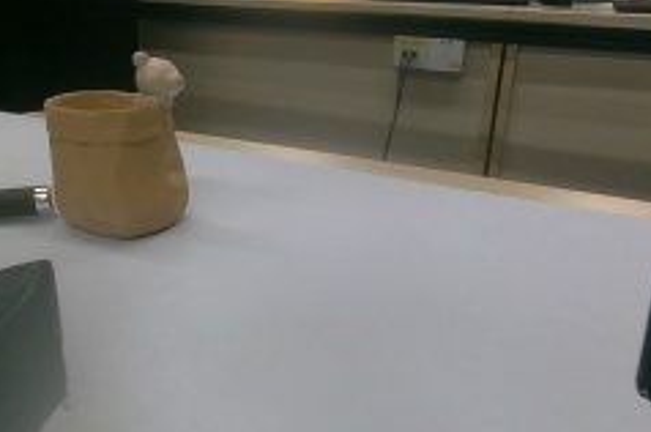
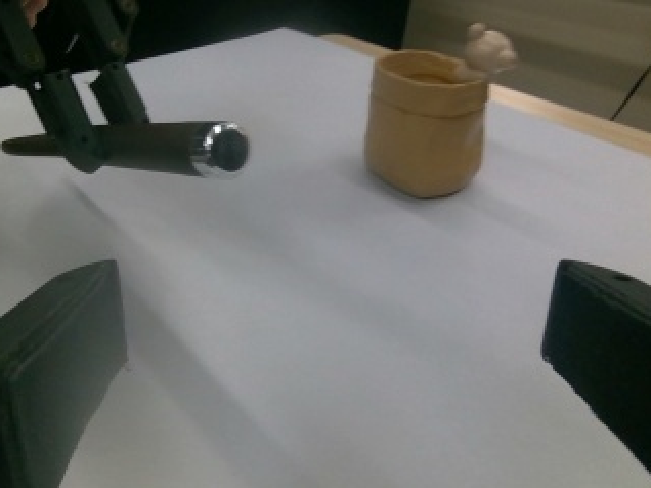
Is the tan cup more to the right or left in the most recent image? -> right
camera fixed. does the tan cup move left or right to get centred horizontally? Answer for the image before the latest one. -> right
